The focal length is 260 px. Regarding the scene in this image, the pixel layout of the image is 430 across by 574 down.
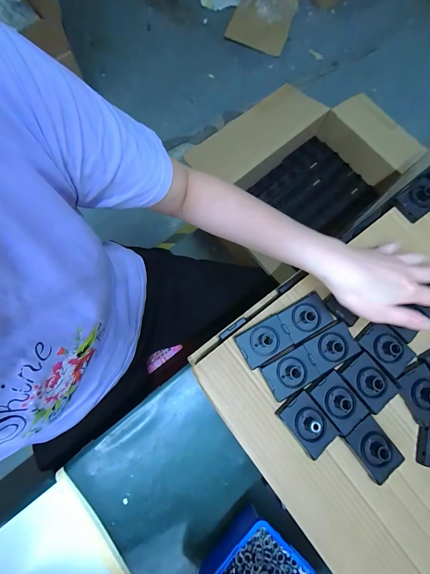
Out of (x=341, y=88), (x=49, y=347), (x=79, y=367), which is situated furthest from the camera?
(x=341, y=88)

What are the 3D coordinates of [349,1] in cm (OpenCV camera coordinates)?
(77.3, -163.3, 149.4)

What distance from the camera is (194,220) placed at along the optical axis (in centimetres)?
33.3

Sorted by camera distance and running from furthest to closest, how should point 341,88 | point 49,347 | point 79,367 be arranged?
point 341,88
point 79,367
point 49,347

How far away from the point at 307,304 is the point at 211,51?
167.7 cm

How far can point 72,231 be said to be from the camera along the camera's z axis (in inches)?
8.45

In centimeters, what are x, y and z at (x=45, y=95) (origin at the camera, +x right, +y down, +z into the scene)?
(-10.8, -12.2, 16.6)

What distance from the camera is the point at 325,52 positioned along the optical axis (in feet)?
4.685

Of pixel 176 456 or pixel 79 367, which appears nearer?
pixel 79 367

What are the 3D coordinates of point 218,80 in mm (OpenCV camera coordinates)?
(21, -1090, 1377)

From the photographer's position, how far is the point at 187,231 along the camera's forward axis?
1143mm

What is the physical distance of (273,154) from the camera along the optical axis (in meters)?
0.907

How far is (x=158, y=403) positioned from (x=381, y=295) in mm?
289

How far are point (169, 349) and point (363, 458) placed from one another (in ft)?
1.291

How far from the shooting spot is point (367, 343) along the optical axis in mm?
308

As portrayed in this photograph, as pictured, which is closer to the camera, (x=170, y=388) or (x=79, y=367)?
(x=79, y=367)

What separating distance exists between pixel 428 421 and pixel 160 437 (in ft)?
1.027

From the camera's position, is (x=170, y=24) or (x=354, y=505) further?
(x=170, y=24)

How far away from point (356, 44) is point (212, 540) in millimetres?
2074

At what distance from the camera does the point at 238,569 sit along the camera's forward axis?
0.290m

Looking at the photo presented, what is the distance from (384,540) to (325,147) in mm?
1117

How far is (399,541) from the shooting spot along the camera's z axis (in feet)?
0.913

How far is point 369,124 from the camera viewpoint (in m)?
0.897
